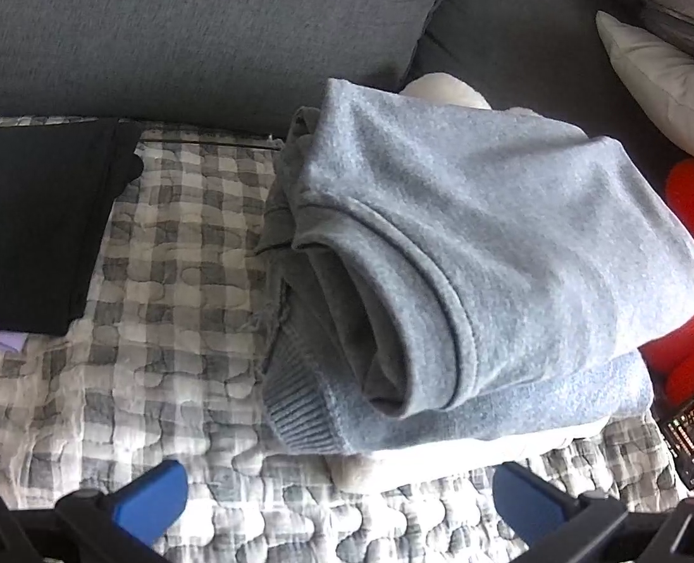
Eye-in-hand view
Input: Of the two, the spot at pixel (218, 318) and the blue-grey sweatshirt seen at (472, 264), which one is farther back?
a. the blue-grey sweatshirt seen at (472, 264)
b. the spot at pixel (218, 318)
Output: b.
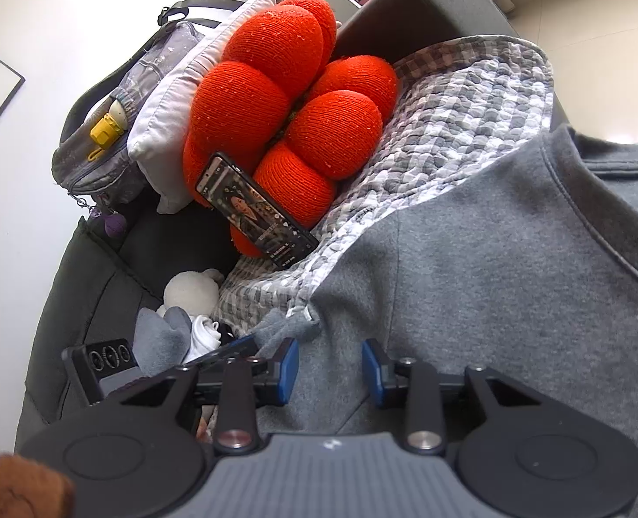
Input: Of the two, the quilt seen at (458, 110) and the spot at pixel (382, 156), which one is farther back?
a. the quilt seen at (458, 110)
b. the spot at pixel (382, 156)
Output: b.
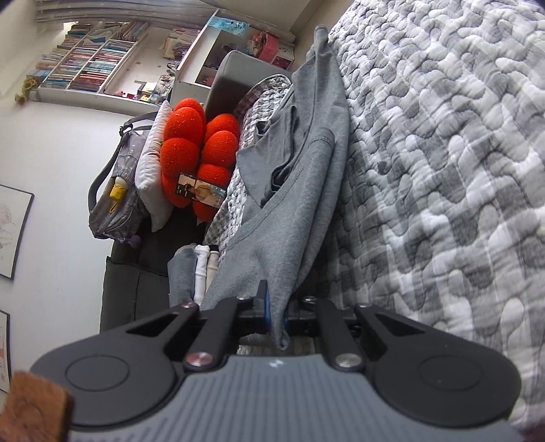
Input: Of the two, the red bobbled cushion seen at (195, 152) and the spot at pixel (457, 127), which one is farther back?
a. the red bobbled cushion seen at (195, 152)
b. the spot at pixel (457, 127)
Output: a.
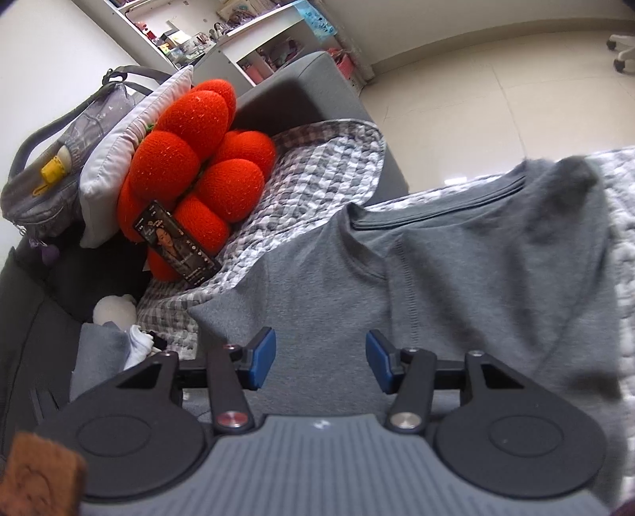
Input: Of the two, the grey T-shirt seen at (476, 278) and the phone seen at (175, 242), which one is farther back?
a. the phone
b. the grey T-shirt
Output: a.
